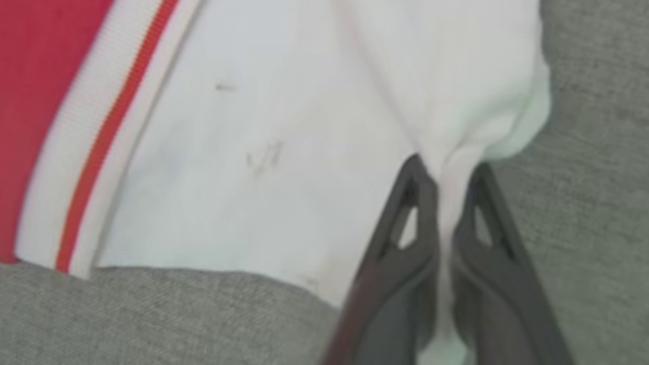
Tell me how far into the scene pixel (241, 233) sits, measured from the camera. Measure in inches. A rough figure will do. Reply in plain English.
In this image, the depth of pixel (241, 233) is roughly 6 inches.
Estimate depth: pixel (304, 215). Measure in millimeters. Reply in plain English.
Pixel (304, 215) is at a depth of 144 millimeters.
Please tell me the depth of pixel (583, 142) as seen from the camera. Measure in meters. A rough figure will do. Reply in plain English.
From where the picture was taken, pixel (583, 142) is about 0.13 meters away.
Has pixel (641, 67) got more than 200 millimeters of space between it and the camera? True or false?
false
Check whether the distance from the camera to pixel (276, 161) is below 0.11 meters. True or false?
false
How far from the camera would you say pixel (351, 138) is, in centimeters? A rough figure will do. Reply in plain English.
Pixel (351, 138) has a depth from the camera of 14 centimeters.
